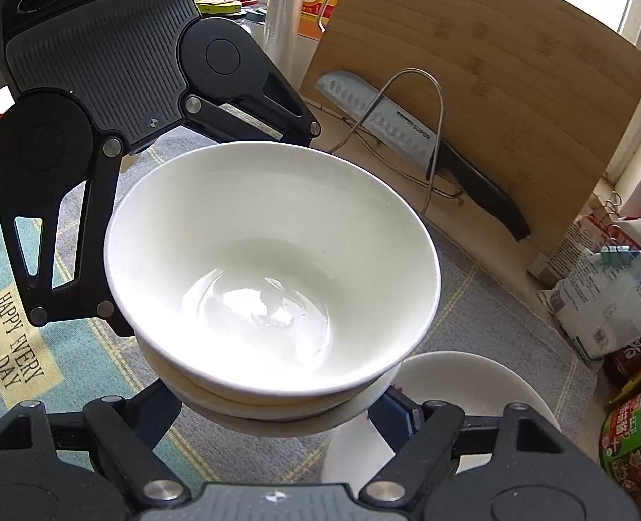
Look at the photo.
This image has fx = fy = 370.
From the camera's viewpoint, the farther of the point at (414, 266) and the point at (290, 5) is the point at (290, 5).
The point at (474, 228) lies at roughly 41.9 cm from the camera.
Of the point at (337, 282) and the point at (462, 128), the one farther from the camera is the point at (462, 128).
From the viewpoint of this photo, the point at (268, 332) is 13.6 cm away.
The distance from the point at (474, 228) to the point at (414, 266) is 33.4 cm.
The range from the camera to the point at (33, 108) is 9.6 cm.
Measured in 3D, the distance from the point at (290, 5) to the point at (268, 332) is 46.4 cm.
